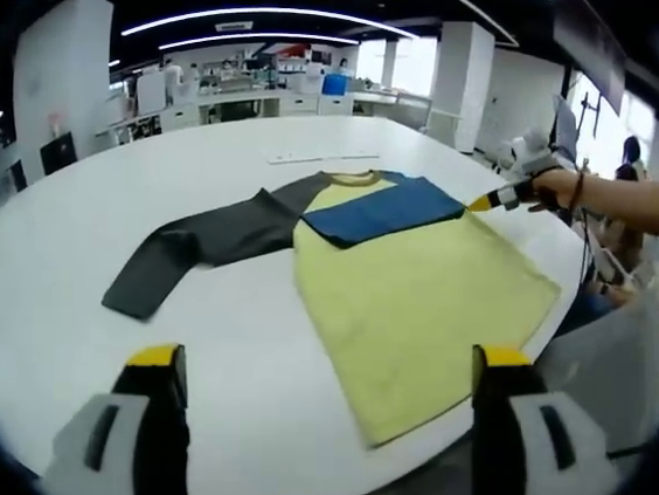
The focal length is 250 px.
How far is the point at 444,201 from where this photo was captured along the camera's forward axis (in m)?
0.44

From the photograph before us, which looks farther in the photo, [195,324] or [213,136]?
[213,136]

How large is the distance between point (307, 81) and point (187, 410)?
2732 mm

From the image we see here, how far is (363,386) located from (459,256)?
0.783 feet

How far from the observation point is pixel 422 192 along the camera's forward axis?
465mm

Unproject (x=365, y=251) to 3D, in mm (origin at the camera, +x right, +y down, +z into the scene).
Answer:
(46, 4, 316)

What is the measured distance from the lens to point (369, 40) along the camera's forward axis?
503.6 cm

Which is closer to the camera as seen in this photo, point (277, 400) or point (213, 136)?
point (277, 400)

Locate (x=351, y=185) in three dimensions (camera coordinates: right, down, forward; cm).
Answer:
(4.1, -11.8, 46.0)

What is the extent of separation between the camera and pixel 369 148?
0.69 m

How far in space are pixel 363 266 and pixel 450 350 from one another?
0.463 feet

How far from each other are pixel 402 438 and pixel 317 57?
572.8 cm

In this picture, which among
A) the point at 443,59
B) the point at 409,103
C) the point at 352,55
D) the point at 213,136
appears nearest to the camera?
the point at 213,136

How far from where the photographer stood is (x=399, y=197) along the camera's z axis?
436mm

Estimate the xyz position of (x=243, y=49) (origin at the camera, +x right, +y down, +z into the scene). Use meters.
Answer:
(-2.209, -5.127, 4.596)

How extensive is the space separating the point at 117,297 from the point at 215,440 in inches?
8.09

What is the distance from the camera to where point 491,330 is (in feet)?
0.74

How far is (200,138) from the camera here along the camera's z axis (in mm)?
716

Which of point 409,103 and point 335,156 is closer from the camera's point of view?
point 335,156

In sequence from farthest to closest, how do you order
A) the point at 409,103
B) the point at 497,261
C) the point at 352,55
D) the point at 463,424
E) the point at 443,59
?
the point at 352,55 → the point at 443,59 → the point at 409,103 → the point at 497,261 → the point at 463,424

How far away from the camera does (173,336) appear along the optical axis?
0.19 m

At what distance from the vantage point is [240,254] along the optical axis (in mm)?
289

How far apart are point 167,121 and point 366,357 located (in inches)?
96.60
